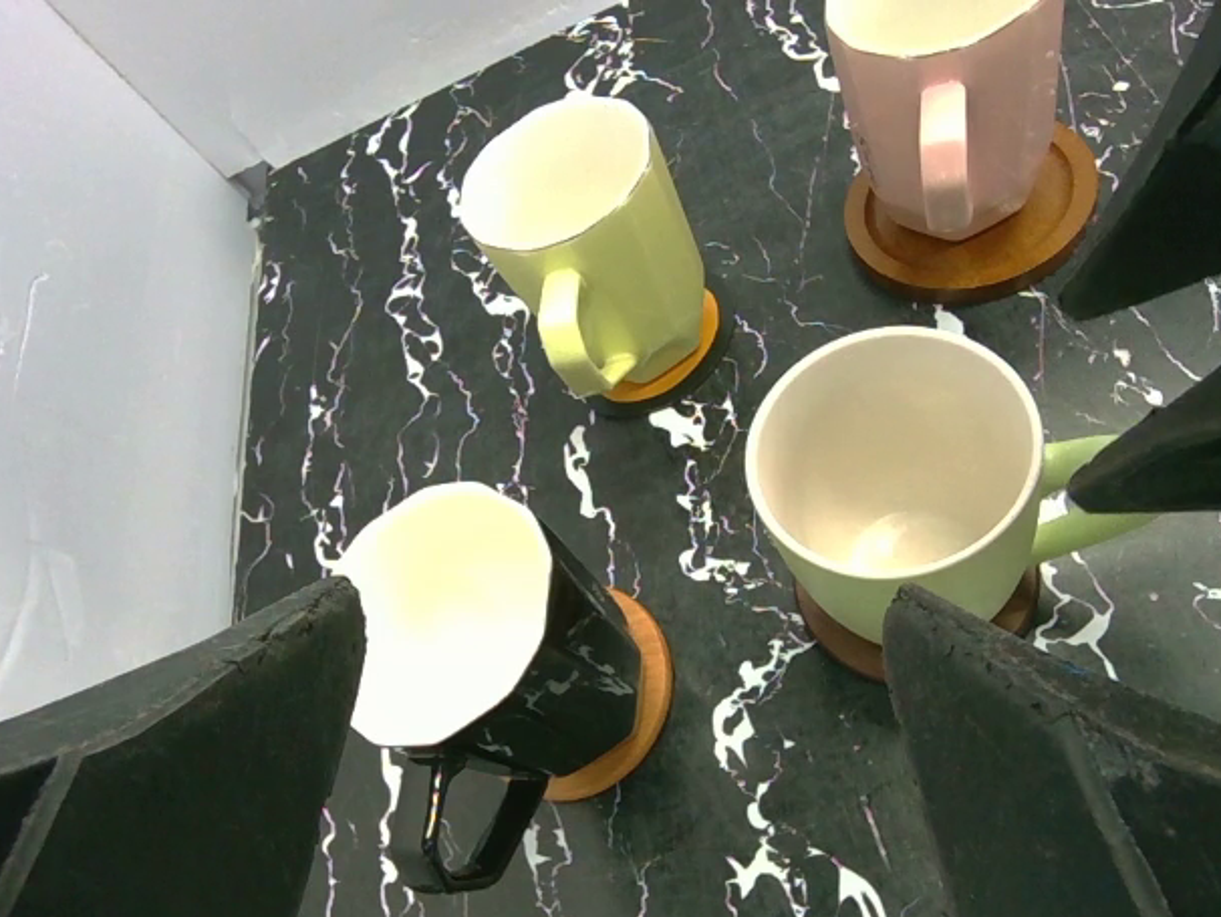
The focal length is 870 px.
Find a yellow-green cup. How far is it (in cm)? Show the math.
Pixel: (577, 226)
Endpoints: (520, 119), (675, 362)
Apparent size = √((675 - 520)² + (362 - 119)²) = 288 px
Physical size ≈ 12.3 cm
Depth = focal length × physical size / apparent size = 870 × 12.3 / 288 = 37.2 cm
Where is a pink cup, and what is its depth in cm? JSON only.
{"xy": [943, 61], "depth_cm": 29.4}
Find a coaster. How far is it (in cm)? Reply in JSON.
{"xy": [974, 271], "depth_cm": 37.6}
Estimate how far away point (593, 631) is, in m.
0.284
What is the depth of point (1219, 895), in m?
0.064
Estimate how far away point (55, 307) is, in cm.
46.9
